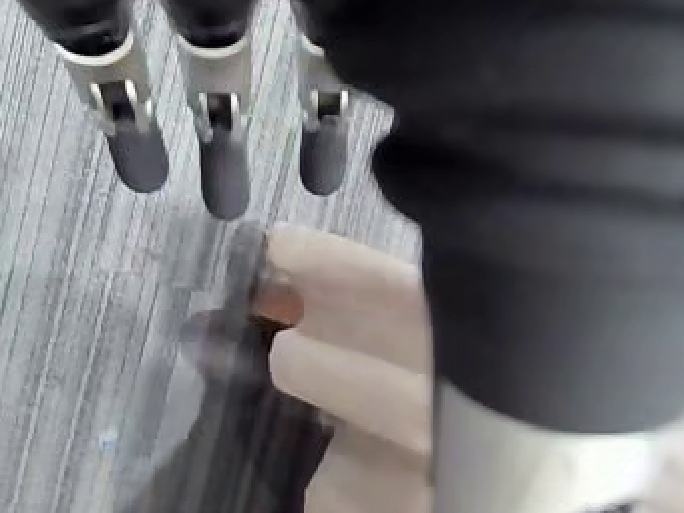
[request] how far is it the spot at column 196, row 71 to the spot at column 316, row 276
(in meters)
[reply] Approx. 0.403 m.
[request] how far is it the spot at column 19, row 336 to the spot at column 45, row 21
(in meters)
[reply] Approx. 0.536 m.
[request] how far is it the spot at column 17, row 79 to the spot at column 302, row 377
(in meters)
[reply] Approx. 0.370 m.
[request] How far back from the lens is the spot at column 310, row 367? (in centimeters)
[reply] Approx. 49.7 cm.
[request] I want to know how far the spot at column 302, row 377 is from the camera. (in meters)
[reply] Approx. 0.498 m.
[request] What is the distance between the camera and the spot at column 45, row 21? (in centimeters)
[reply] Approx. 10.2 cm.
